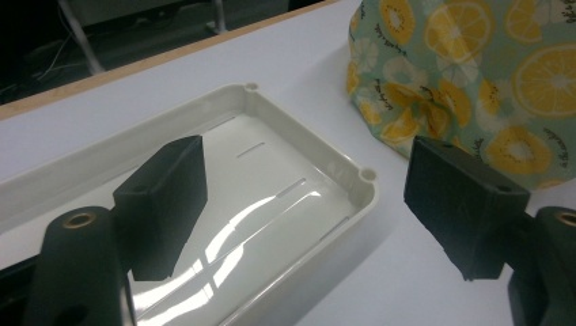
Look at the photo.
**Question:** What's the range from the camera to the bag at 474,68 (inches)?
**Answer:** roughly 9.2 inches

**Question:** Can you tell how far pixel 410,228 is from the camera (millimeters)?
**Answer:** roughly 257 millimeters

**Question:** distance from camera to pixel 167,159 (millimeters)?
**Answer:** roughly 86 millimeters

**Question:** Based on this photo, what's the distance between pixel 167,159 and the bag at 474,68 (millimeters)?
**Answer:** roughly 247 millimeters

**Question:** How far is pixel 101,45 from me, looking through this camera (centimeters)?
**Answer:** roughly 174.9 centimeters

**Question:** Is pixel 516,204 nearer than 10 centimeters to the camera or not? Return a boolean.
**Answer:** true

